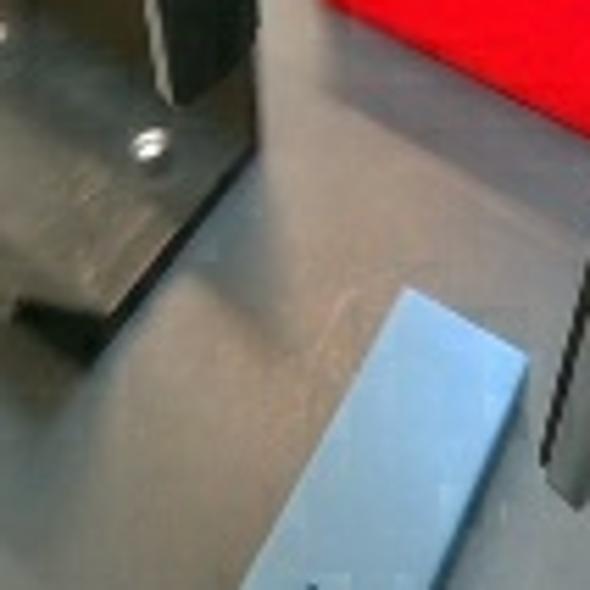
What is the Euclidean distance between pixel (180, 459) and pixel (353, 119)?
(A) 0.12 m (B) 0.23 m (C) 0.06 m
(A)
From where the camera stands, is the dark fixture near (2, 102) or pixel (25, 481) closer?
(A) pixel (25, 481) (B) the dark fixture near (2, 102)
(A)
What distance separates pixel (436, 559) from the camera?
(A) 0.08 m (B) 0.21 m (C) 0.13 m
(B)
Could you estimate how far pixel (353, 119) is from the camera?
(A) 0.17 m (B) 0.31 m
(B)
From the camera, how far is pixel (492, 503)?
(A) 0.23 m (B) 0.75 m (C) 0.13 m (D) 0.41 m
(A)
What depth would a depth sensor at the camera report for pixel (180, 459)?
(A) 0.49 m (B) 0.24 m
(B)
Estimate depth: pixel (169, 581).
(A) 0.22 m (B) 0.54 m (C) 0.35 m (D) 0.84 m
(A)
